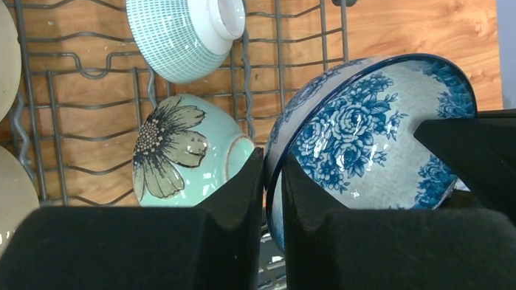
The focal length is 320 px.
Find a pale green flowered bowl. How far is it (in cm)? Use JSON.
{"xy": [193, 150], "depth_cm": 24.3}
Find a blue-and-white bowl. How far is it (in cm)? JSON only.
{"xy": [186, 15], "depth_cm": 23.8}
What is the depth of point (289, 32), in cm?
38.1
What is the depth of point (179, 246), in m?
0.032
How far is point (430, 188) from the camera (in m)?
0.186
